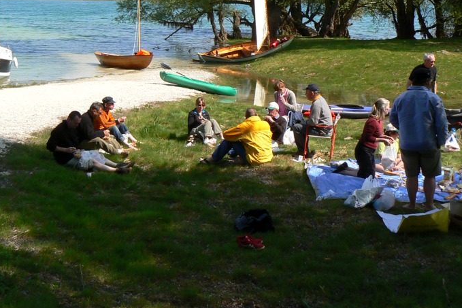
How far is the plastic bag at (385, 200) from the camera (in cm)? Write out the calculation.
Edges: (373, 202), (395, 202)
Physical size ≈ 30.7 cm
Size in pixels = 395 - 373 = 22 px
Focal length ≈ 590 px
Distance = focal length × physical size / size in pixels = 590 × 30.7 / 22 = 823.3 cm
